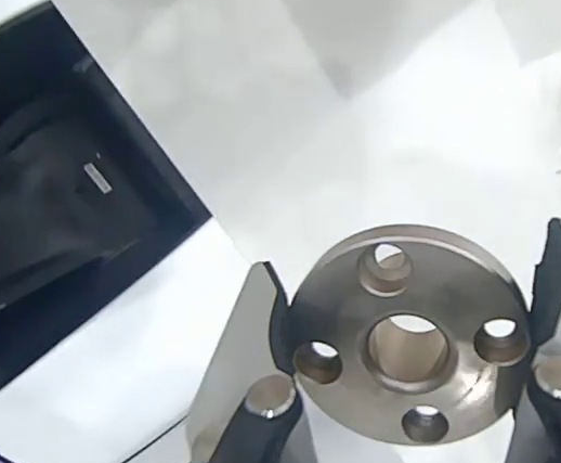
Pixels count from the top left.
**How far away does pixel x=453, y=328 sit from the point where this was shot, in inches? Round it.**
4 inches

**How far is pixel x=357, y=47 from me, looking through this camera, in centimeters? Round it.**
28 centimeters

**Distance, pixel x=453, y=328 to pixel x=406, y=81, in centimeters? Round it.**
20 centimeters

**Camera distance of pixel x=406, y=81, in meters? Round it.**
0.28 meters

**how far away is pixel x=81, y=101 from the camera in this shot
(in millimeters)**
755 millimeters

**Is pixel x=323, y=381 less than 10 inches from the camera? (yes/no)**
Yes

